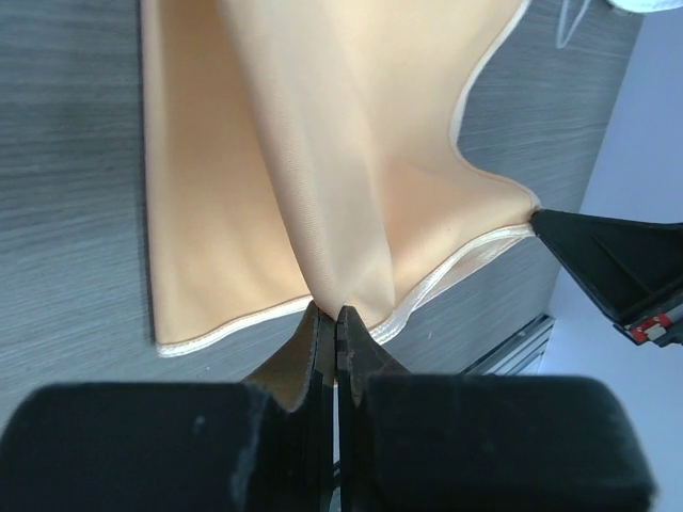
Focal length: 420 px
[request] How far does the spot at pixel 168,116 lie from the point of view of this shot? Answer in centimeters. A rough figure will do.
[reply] around 18 cm
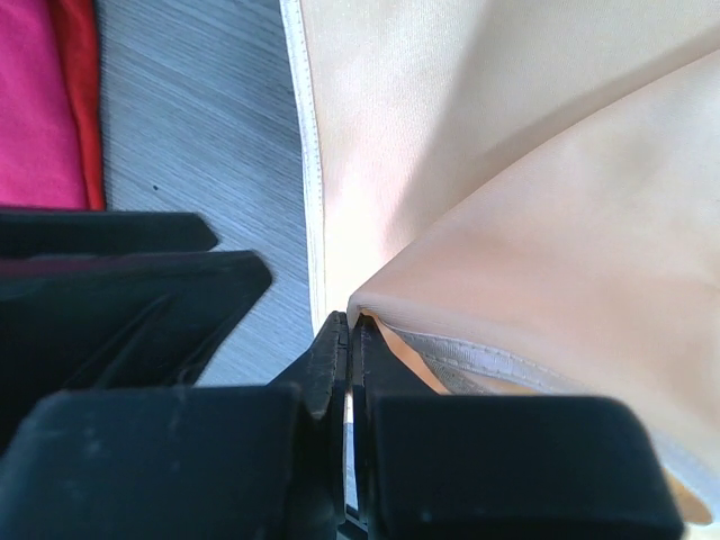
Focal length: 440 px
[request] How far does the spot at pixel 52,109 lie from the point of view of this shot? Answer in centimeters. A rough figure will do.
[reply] around 21 cm
